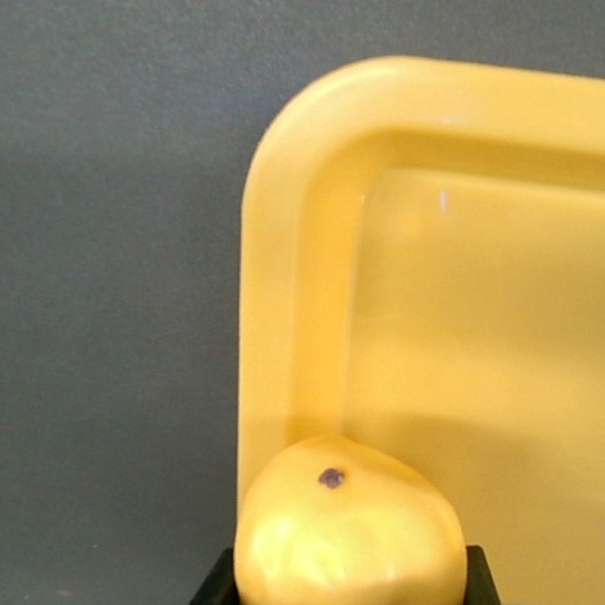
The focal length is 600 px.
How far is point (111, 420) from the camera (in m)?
0.200
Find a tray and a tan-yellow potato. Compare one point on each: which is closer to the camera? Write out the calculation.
Tray: pixel (588, 371), depth ≈ 17.4 cm
Tan-yellow potato: pixel (341, 542), depth ≈ 12.5 cm
Depths: 12.5 < 17.4
Closer: tan-yellow potato
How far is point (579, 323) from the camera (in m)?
0.169
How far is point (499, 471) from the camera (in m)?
0.188
